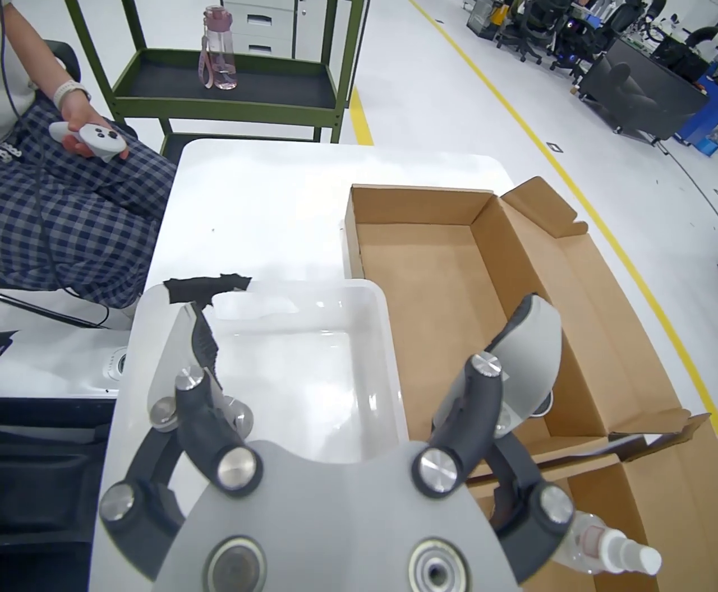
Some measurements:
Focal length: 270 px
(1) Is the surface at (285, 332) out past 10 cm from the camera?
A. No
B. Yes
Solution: B.
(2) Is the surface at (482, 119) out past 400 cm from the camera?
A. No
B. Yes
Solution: A.
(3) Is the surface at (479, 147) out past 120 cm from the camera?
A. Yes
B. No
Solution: A.
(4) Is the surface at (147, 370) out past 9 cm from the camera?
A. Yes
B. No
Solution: A.
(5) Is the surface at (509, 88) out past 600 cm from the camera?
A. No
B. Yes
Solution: A.
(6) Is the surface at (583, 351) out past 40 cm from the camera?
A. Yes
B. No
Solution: B.
